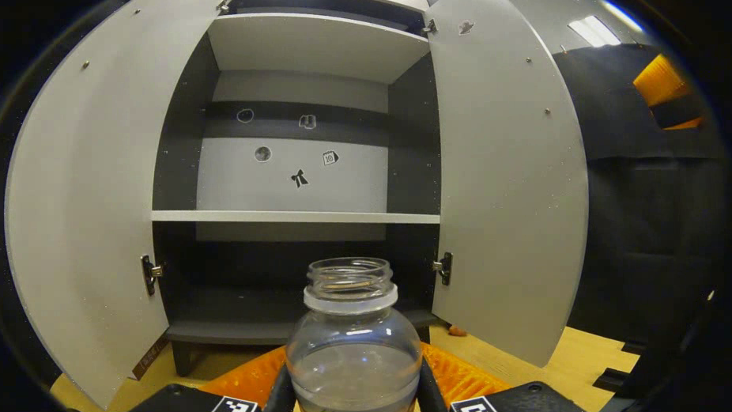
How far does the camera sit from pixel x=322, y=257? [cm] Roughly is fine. 59 centimeters
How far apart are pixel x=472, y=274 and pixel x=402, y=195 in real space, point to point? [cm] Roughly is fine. 29 centimeters
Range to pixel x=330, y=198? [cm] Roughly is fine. 62 centimeters
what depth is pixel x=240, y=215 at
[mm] 293 millimeters
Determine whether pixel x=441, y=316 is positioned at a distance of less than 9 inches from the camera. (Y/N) N
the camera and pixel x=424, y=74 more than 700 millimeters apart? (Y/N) N
